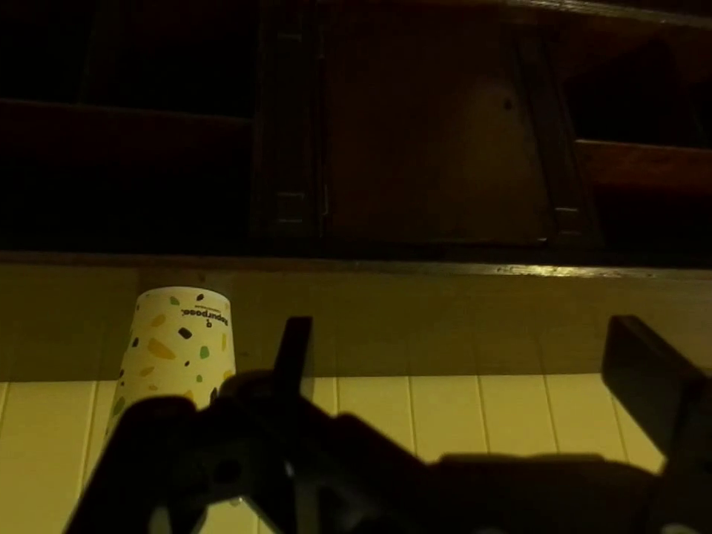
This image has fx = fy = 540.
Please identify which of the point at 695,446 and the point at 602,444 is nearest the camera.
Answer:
point at 695,446
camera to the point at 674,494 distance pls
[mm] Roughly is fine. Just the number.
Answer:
77
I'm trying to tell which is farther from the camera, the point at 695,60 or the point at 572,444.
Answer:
point at 572,444
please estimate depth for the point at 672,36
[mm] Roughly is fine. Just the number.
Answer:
452
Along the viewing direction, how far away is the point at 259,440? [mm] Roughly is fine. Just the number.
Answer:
105
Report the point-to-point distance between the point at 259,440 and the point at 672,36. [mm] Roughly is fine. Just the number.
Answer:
501
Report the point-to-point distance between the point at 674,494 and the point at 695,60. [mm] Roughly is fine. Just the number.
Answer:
521
